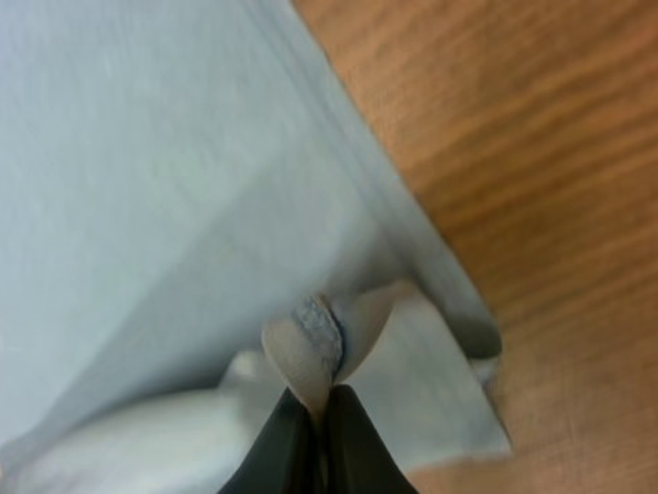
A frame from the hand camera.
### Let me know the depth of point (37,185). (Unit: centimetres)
18.7 centimetres.

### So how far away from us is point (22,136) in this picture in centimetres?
18.4 centimetres.

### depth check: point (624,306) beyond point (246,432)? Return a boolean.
False

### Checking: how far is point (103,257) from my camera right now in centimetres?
18.8 centimetres.

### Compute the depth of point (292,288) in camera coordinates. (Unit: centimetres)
17.6 centimetres.

